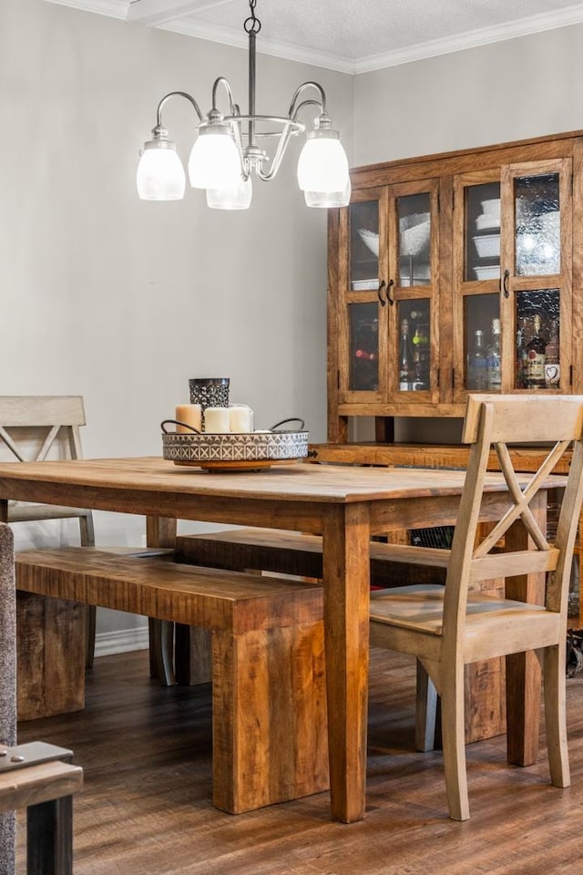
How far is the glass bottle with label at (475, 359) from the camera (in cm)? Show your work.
Opposite edges: (477, 329), (477, 390)
True size ≈ 24.6 cm
Size in pixels = 390 - 329 = 61 px
Focal length ≈ 1140 px
Distance from the camera = focal length * true size / size in pixels = 1140 * 24.6 / 61 = 459.7 cm
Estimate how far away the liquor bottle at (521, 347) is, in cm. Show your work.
Opposite edges: (523, 315), (519, 389)
True size ≈ 28.3 cm
Size in pixels = sqrt((523 - 519)^2 + (389 - 315)^2) = 74 px
Distance from the camera = focal length * true size / size in pixels = 1140 * 28.3 / 74 = 436.0 cm
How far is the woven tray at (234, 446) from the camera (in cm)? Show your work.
Opposite edges: (161, 445), (308, 444)
True size ≈ 39.6 cm
Size in pixels = sqrt((308 - 161)^2 + (445 - 444)^2) = 147 px
Distance from the camera = focal length * true size / size in pixels = 1140 * 39.6 / 147 = 307.1 cm
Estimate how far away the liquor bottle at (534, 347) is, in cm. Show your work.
Opposite edges: (535, 314), (534, 389)
True size ≈ 28.4 cm
Size in pixels = sqrt((535 - 534)^2 + (389 - 314)^2) = 75 px
Distance from the camera = focal length * true size / size in pixels = 1140 * 28.4 / 75 = 431.7 cm
